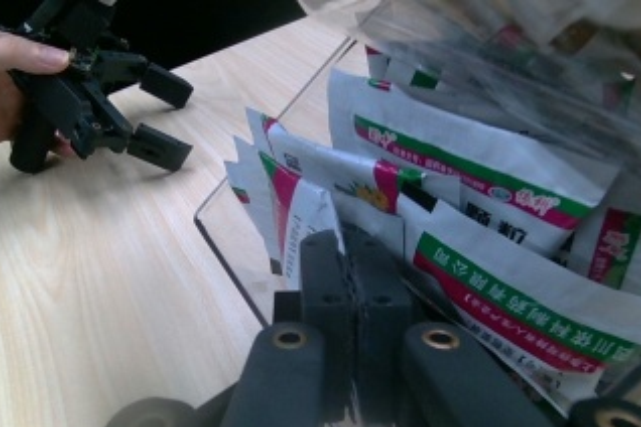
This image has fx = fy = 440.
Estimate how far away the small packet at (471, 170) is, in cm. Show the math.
True span: about 6.1 cm
Edges: (329, 118), (588, 214)
Apparent span = sqrt((588 - 329)^2 + (214 - 118)^2) = 276 px
Depth = focal length * true span / apparent span = 440 * 6.1 / 276 = 9.7 cm
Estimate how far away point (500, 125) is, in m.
0.101
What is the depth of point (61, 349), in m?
0.229
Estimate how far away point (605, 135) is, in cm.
8.2
